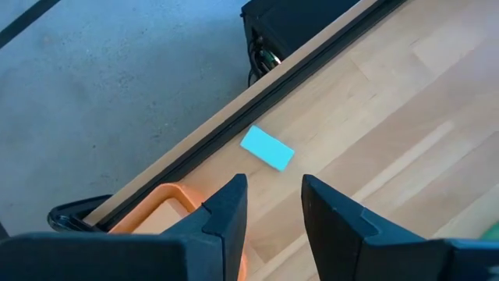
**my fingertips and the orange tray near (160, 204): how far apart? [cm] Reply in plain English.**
The Euclidean distance from the gripper fingertips to the orange tray near (160, 204) is 21.9 cm.

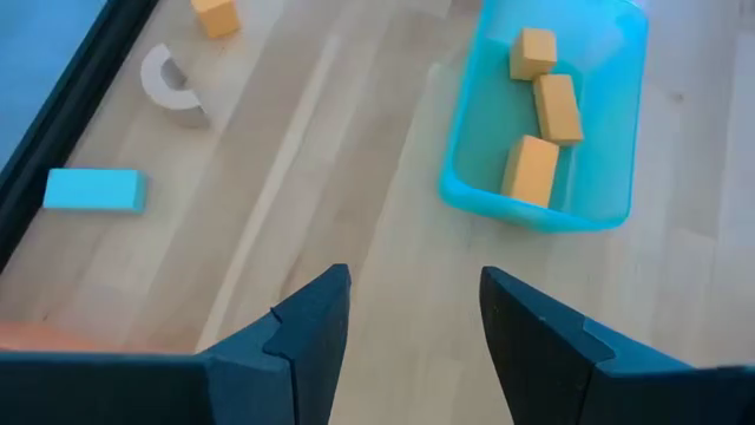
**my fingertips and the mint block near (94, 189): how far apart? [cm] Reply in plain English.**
The Euclidean distance from the gripper fingertips to the mint block near (94, 189) is 27.8 cm.

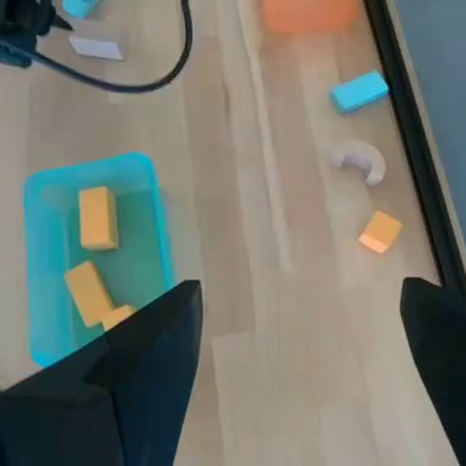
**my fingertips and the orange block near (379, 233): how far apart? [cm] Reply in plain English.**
The Euclidean distance from the gripper fingertips to the orange block near (379, 233) is 33.2 cm.

